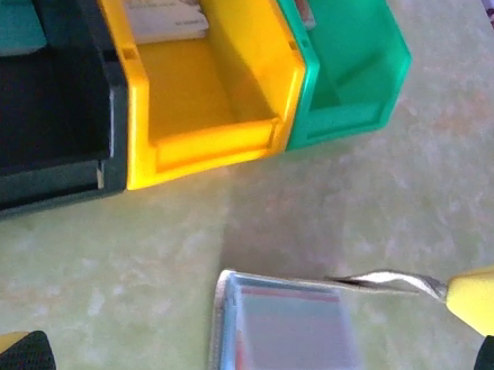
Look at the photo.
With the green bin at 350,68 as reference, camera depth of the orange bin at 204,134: closer.
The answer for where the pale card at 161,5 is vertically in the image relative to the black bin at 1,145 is up.
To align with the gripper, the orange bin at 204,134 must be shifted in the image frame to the right.
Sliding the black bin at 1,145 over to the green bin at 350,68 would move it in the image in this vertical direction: up.
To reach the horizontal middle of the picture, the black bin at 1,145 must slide right.
